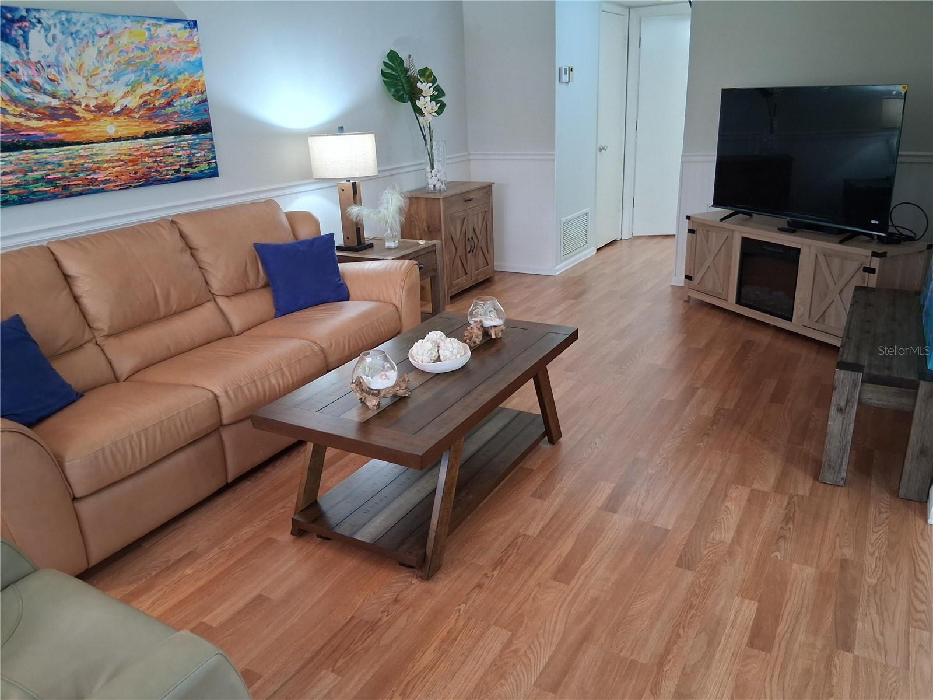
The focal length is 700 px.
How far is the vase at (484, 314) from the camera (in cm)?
287.9
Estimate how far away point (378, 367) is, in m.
2.24
